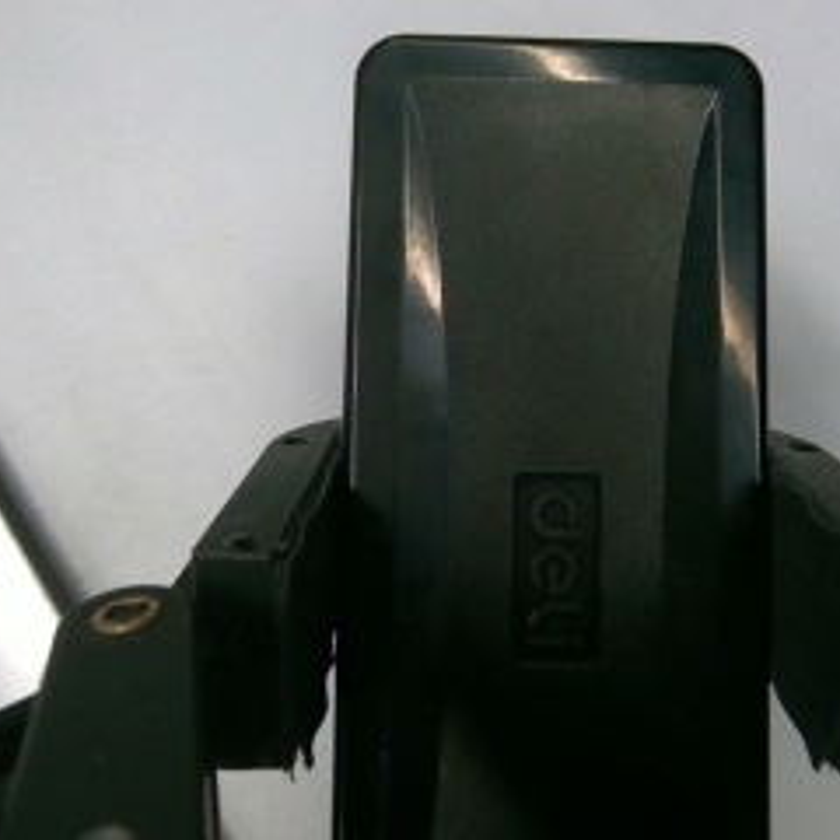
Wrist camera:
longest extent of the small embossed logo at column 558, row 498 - 1.7 centimeters
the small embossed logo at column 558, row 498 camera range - 7.5 centimeters
